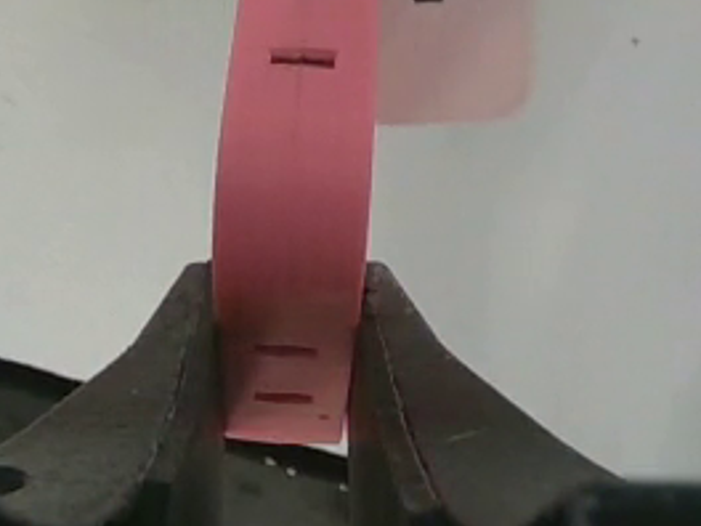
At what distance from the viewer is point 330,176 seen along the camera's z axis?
0.381ft

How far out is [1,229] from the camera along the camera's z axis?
31.0 centimetres

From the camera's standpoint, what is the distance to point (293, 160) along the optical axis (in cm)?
11.6

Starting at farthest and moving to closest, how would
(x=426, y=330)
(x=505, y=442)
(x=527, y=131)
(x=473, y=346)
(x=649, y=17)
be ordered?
(x=473, y=346)
(x=527, y=131)
(x=649, y=17)
(x=426, y=330)
(x=505, y=442)

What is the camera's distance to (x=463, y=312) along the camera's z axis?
0.292m

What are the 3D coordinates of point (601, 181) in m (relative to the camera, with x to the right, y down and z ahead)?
(0.063, -0.021, 0.263)

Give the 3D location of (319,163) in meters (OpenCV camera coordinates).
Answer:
(-0.003, -0.011, 0.116)

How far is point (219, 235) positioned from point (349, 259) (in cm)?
1.5

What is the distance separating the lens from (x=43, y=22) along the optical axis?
27.1 cm

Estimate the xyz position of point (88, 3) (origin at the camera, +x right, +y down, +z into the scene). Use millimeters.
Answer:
(-69, -68, 265)

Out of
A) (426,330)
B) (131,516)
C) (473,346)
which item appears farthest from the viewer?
(473,346)

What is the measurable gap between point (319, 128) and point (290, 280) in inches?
0.69

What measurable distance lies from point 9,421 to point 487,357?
0.162 meters

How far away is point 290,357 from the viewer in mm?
127

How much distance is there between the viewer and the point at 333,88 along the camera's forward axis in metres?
0.117

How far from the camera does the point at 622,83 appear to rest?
24.8cm

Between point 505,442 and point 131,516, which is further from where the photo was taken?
point 505,442

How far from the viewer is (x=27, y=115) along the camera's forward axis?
0.288 m

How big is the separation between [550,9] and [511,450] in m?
0.180

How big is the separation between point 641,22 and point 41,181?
171 mm

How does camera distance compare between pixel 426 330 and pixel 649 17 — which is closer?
pixel 426 330

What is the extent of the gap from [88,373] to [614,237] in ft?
0.554

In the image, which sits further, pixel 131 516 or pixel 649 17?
pixel 649 17
